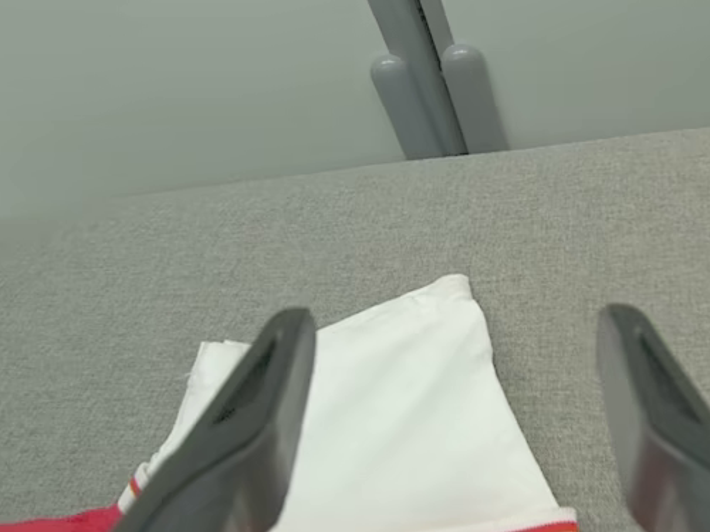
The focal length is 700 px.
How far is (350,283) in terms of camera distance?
31.0 centimetres

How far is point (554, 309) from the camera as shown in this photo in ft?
0.86

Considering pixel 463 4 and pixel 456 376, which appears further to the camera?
pixel 463 4

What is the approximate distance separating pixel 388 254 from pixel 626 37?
369mm

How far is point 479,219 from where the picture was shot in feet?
1.03

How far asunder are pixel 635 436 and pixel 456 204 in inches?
9.68

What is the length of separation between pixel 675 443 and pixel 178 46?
68.0 centimetres

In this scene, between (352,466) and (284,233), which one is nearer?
(352,466)

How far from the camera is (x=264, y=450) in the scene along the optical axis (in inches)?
3.47

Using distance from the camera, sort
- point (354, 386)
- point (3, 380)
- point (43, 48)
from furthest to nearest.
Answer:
point (43, 48) > point (3, 380) > point (354, 386)

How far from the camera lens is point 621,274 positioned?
0.861 feet

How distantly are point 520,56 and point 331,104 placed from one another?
19.3cm

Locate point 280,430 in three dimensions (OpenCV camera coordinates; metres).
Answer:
(-0.009, 0.021, 0.091)

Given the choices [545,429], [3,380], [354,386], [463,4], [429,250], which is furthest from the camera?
[463,4]

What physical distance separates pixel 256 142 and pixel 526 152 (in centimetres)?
46.2

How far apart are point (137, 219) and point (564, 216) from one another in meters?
0.25

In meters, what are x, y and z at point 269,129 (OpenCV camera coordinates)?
(-0.087, -0.140, 0.736)

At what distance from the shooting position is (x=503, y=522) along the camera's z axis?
0.21 meters

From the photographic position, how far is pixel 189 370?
30.4cm

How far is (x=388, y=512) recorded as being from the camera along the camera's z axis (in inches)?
8.88

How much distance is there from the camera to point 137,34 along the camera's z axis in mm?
687

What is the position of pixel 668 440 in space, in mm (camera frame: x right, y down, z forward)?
(36, 21, 78)
